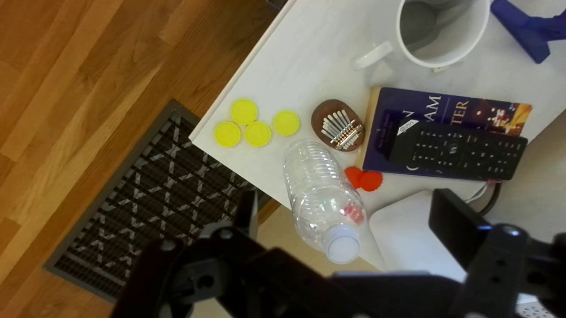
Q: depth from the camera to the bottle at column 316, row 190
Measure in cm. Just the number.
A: 27.1
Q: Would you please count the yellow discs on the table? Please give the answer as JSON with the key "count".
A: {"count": 4}
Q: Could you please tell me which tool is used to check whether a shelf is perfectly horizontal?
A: A spirit level
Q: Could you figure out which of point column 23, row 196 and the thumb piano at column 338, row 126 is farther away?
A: point column 23, row 196
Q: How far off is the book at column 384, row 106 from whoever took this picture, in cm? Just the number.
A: 37.3
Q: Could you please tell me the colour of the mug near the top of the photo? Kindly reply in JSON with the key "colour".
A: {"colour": "white"}
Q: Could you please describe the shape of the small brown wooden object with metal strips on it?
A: It is a rounded oval.
